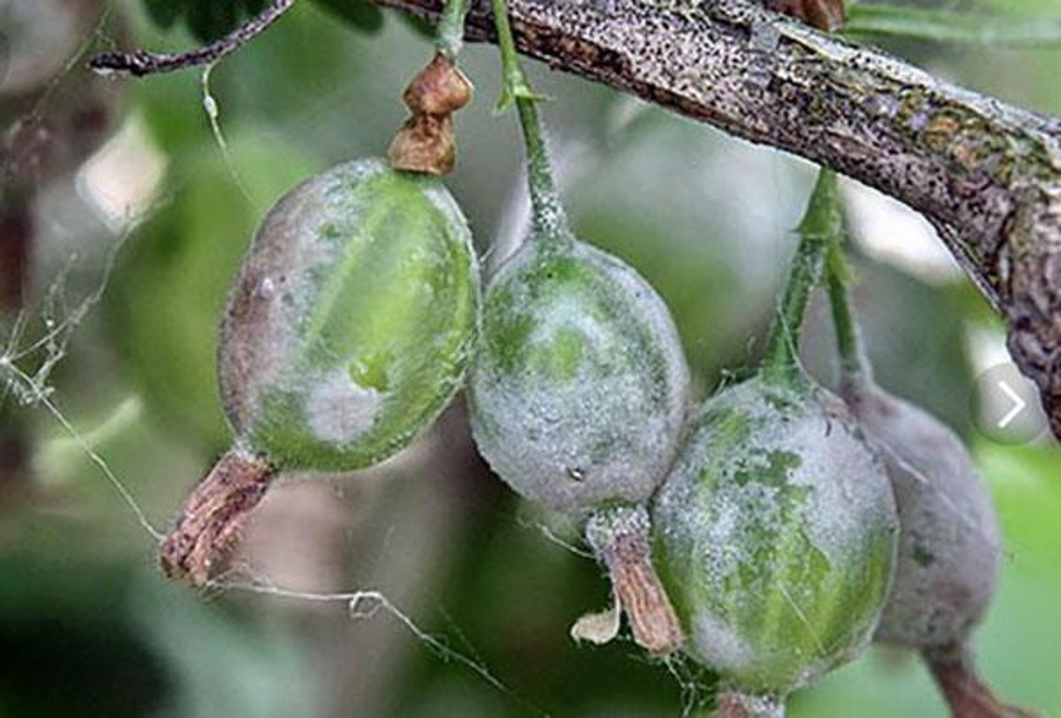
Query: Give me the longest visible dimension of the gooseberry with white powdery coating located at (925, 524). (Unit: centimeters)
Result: 3.2 cm
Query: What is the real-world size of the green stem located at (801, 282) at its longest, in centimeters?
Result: 1.3 cm
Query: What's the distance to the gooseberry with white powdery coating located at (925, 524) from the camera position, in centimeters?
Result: 19.0 cm
